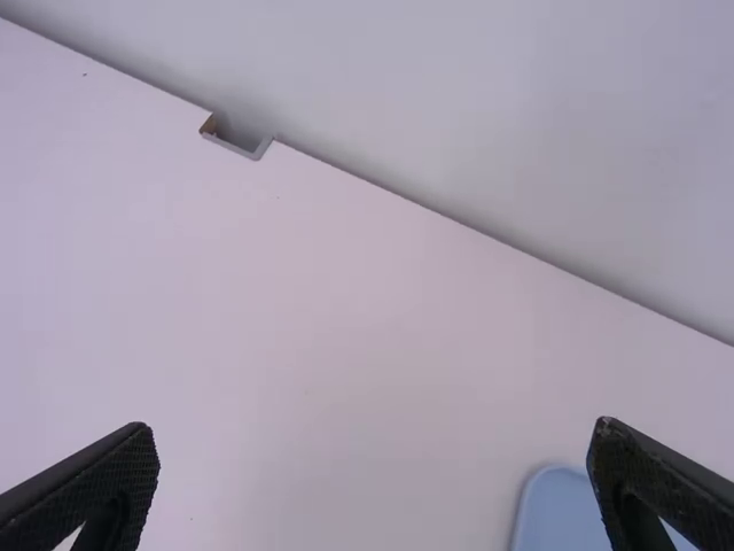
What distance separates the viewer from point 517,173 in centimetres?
39.0

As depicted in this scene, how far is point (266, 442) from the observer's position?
329mm

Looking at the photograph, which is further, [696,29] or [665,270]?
[665,270]

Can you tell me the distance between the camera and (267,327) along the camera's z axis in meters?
0.36

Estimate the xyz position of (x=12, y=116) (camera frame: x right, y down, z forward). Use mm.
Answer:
(-316, -146, 395)

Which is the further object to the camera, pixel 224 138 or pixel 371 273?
pixel 224 138

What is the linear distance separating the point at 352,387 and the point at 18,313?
25.6cm

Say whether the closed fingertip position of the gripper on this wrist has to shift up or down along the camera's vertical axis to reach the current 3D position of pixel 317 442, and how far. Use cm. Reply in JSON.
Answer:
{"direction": "down", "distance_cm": 8.6}

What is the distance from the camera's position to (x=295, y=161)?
0.44m

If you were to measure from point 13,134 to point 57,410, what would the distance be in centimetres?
24.9

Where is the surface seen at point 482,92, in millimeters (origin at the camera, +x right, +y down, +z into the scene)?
(86, -143, 340)

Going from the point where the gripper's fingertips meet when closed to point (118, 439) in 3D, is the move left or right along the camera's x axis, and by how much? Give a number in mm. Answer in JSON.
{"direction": "left", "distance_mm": 47}

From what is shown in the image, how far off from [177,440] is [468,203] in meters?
0.33

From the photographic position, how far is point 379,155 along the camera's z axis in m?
0.43

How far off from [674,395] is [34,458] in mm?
517

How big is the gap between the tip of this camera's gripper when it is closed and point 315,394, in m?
0.26

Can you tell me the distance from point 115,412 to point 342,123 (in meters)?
0.30

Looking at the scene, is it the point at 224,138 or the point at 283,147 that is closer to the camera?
the point at 283,147

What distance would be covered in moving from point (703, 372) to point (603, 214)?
0.19 meters

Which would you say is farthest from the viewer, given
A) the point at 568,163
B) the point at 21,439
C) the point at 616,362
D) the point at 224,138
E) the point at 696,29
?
the point at 224,138

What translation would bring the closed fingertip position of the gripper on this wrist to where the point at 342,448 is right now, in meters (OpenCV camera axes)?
(-0.020, 0.091, 0.242)

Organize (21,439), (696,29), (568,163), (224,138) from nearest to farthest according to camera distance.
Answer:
(696,29) → (21,439) → (568,163) → (224,138)

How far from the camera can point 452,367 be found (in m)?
0.38

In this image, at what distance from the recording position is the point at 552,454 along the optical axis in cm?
36.6

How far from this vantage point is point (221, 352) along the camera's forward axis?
1.143ft

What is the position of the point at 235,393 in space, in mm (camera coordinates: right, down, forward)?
(-100, 85, 338)

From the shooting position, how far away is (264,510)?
0.31m
